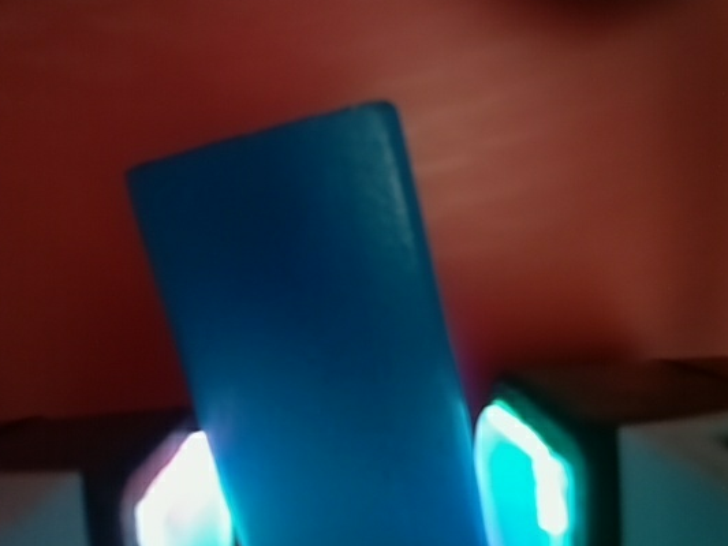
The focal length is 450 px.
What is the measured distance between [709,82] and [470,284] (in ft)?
0.176

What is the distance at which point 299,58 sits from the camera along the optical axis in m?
0.067

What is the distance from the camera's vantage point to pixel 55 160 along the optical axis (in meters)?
0.066

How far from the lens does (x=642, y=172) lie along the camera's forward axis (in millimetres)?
76

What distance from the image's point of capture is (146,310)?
0.238 feet

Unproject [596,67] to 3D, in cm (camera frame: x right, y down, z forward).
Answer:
(3.7, -3.3, 7.1)

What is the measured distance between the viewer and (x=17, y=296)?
0.070 m

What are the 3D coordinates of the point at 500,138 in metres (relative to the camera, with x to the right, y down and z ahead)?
(0.022, -0.021, 0.072)

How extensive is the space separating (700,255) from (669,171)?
17mm

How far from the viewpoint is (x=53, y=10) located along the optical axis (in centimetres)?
6.1

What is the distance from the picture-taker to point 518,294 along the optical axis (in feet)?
0.257

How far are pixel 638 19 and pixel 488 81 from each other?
27mm

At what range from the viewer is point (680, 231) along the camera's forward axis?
0.079 meters

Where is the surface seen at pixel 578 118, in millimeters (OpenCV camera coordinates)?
(35, -25, 73)

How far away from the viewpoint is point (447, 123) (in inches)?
2.78

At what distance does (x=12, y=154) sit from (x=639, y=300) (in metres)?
0.109
